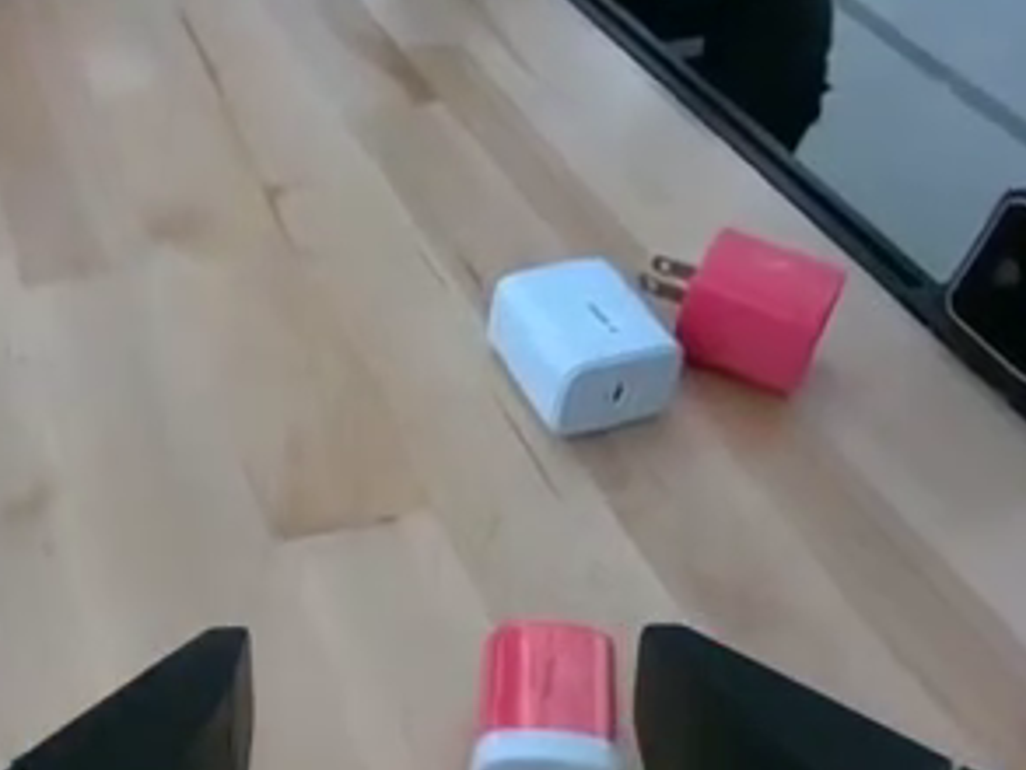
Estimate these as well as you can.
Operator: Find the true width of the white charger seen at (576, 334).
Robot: 4.2 cm
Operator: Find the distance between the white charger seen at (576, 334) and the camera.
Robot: 31.0 cm
